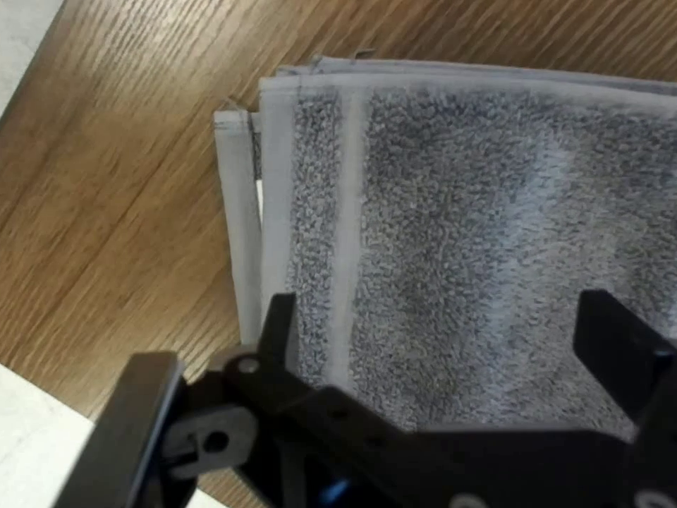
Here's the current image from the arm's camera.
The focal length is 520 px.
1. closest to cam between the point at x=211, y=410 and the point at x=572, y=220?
the point at x=211, y=410
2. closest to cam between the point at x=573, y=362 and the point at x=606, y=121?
the point at x=606, y=121
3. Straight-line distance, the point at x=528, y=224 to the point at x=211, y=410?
~13.1 cm
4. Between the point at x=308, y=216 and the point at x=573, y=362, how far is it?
~12.1 cm
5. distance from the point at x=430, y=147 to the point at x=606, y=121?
~5.6 cm
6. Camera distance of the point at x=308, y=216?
~20.4 cm
